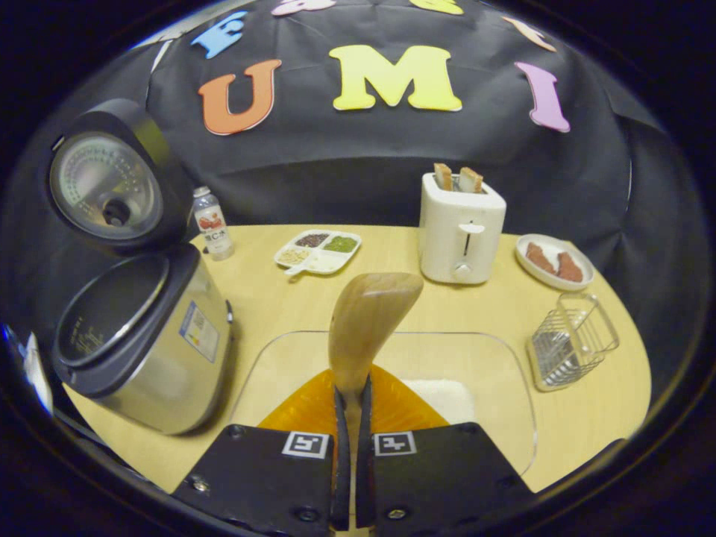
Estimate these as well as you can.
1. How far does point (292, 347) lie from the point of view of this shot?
29.2 centimeters.
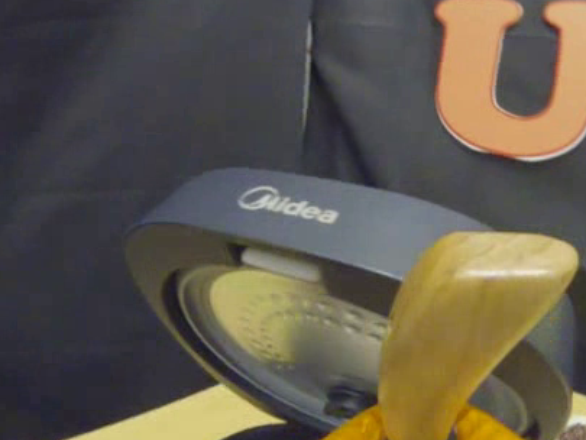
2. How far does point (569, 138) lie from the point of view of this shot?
59.9 centimeters.
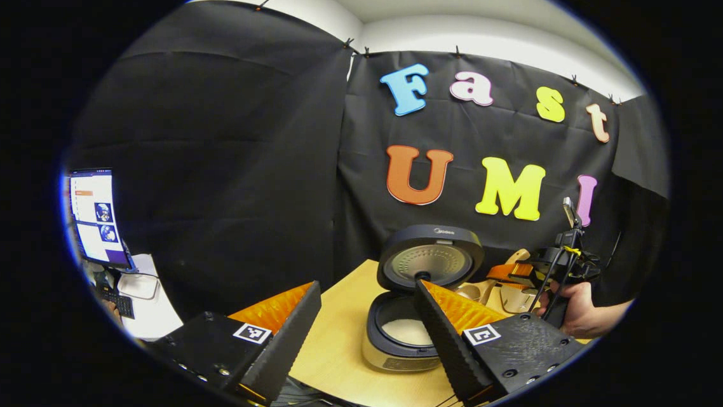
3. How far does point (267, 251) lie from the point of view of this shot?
77.7 centimeters.
